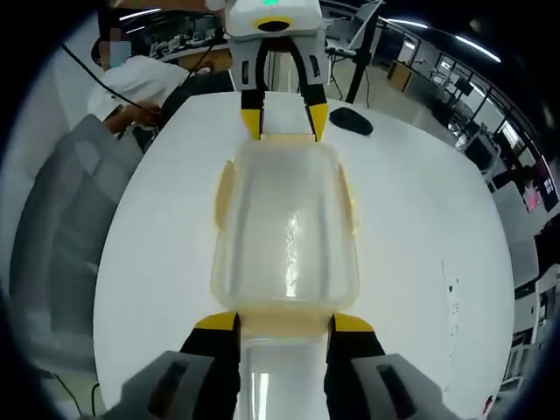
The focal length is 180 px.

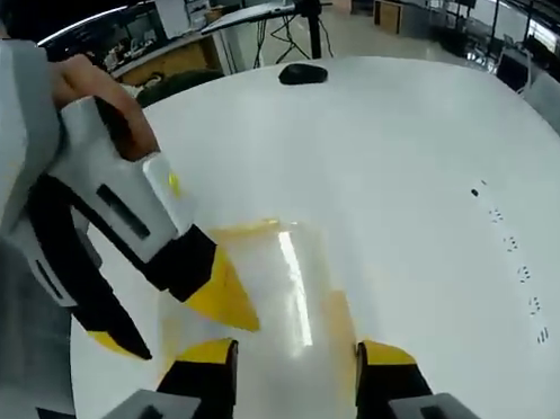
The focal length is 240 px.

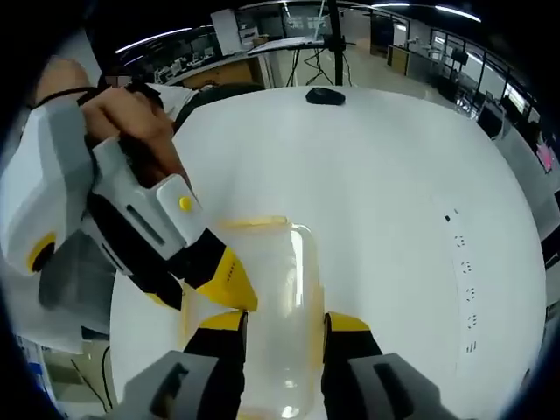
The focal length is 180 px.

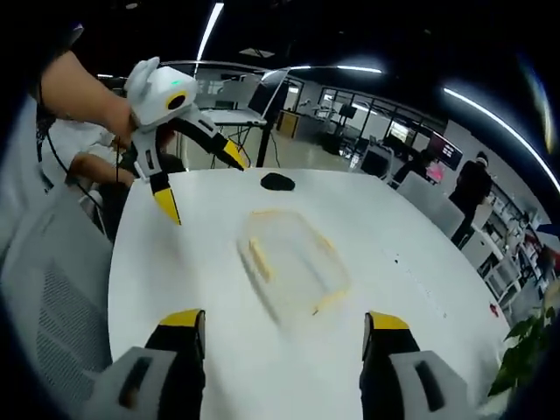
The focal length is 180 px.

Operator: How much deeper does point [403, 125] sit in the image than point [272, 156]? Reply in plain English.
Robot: The extra depth of point [403, 125] over point [272, 156] is 69.0 cm.
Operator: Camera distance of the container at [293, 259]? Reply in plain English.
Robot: From where the picture was taken, the container at [293, 259] is about 33.3 cm away.
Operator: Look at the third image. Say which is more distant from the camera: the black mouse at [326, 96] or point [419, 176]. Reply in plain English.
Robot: Between the black mouse at [326, 96] and point [419, 176], the object deeper in the scene is the black mouse at [326, 96].
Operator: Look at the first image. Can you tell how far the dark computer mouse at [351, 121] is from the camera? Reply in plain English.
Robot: The dark computer mouse at [351, 121] sits 33.9 cm from the camera.
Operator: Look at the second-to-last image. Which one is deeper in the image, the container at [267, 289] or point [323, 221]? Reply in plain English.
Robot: In terms of distance to the camera, between point [323, 221] and the container at [267, 289] the larger belongs to point [323, 221].
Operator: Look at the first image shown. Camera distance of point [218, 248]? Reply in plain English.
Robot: The distance between the camera and point [218, 248] comes out to 20.4 cm.
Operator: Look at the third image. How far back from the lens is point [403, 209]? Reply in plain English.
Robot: The z-distance from the camera to point [403, 209] is 22.5 cm.
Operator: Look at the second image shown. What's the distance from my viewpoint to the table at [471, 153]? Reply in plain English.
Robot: Relative to the camera, the table at [471, 153] sits at a depth of 27.4 cm.
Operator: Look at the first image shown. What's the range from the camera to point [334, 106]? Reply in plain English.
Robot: Point [334, 106] lies at roughly 39.9 cm from the camera.
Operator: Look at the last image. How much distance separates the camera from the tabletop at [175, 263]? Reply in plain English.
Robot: Looking through the camera, the tabletop at [175, 263] is about 26.1 cm away.
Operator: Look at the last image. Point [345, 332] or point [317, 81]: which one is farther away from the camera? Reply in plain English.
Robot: In terms of distance to the camera, between point [345, 332] and point [317, 81] the larger belongs to point [317, 81].
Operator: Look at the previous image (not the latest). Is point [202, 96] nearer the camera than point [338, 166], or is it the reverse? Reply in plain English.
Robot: Between point [202, 96] and point [338, 166], the one closer to the camera is point [338, 166].
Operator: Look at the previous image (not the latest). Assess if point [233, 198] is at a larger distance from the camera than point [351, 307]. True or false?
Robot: True
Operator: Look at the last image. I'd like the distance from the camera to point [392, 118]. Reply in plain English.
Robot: As far as I can tell, point [392, 118] is 394.6 cm from the camera.
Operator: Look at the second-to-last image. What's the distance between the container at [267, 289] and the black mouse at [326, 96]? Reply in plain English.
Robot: The container at [267, 289] and the black mouse at [326, 96] are 45.0 cm apart.
